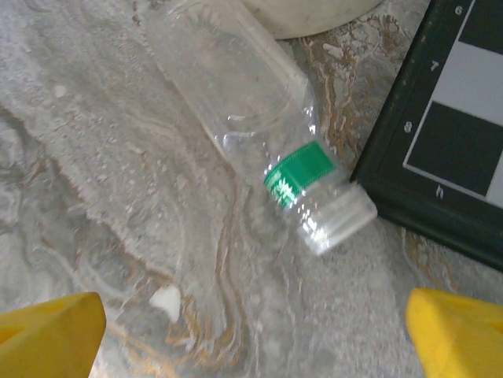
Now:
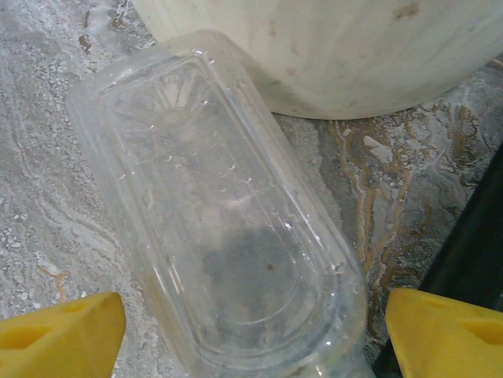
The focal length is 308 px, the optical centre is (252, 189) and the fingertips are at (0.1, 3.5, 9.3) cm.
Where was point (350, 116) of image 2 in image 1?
[311, 32]
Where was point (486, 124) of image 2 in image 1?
[404, 23]
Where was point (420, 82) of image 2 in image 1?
out of view
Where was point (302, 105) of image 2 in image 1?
[277, 27]
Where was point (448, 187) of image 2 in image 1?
[382, 65]
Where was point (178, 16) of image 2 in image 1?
out of view
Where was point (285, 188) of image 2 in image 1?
[266, 51]
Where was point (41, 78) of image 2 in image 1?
[112, 45]
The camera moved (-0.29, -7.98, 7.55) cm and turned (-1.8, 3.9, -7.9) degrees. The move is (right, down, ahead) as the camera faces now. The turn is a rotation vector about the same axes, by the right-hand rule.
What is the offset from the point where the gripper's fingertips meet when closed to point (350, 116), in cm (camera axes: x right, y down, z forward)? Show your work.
In image 1: (311, 32)
Lens distortion: small
Corrected for the turn = (311, 32) rotated by (1.8, -3.9, 7.9) degrees = (312, 30)
Shift in y = 30 − 116 = -86 px
Pixels from centre = 30 − 189 = -159 px
Depth = (focal length × move down − pixels from centre × move ahead) / shift = (308 × (-7.98) − (-159) × 7.55) / (-86) = (-2457.84 − (-1200.45)) / (-86) = -1257.39 / (-86) = 14.6 cm
Right of the camera = (x − centre x) × depth / focal length = (350 − 252) × 14.6 / 308 = 4.6 cm
Down from the camera = (y − centre y) × depth / focal length = (116 − 189) × 14.6 / 308 = -3.5 cm
Offset = (right, down, depth) − fingertips = (4.6, -3.5, 14.6) − (0.1, 3.5, 9.3) = (4.5, -7.0, 5.3) cm
Would closing now pinch that exact spot? no
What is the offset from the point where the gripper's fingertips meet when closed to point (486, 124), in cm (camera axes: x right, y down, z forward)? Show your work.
In image 1: (404, 23)
Lens distortion: small
Corrected for the turn = (404, 23) rotated by (1.8, -3.9, 7.9) degrees = (402, 37)
Shift in y = 37 − 124 = -87 px
Pixels from centre = 37 − 189 = -152 px
Depth = (focal length × move down − pixels from centre × move ahead) / shift = (308 × (-7.98) − (-152) × 7.55) / (-87) = (-2457.84 − (-1147.6)) / (-87) = -1310.24 / (-87) = 15.1 cm
Right of the camera = (x − centre x) × depth / focal length = (486 − 252) × 15.1 / 308 = 11.5 cm
Down from the camera = (y − centre y) × depth / focal length = (124 − 189) × 15.1 / 308 = -3.2 cm
Offset = (right, down, depth) − fingertips = (11.5, -3.2, 15.1) − (0.1, 3.5, 9.3) = (11.4, -6.7, 5.8) cm
Would closing now pinch that exact spot? no
